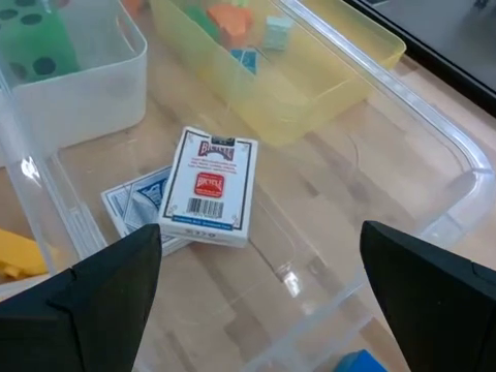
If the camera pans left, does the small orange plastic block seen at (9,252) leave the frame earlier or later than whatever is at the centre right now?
Later
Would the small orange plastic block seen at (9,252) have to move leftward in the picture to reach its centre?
No
